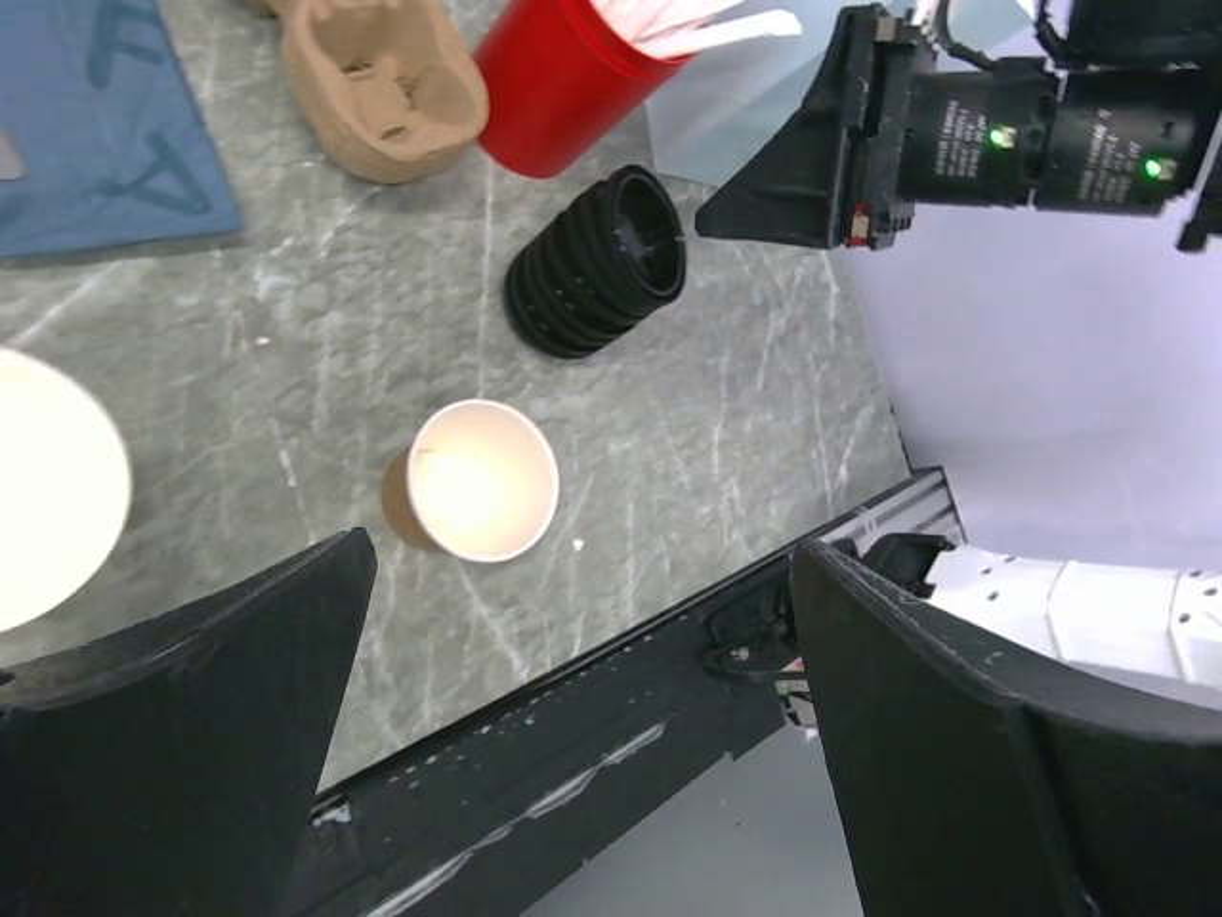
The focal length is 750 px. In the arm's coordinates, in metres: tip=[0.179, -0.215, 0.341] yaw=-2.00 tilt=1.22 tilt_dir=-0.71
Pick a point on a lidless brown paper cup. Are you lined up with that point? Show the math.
Lidless brown paper cup: pixel (470, 480)
Where the gripper would land if lowered vertically: (238, 607)
Offset right in the picture ≈ 0.121 m
Offset up in the picture ≈ 0.084 m
Picture right, in the arm's axes = (cos(yaw), sin(yaw)) = (cos(-2.00), sin(-2.00)) = (-0.416, -0.909)
Picture up, in the arm's axes = (-sin(yaw), cos(yaw)) = (0.909, -0.416)
Move = offset right · picture right + offset up · picture up = 0.121 · (-0.416, -0.909) + 0.084 · (0.909, -0.416) = (0.026, -0.145) m
Goal = tip + move = (0.179, -0.215) + (0.026, -0.145) = (0.205, -0.360) m
Length of the move = √(0.026² + (-0.145)²) = 0.147 m
Lined up (within 0.02 m)? 0.147 ≥ 0.02, so no
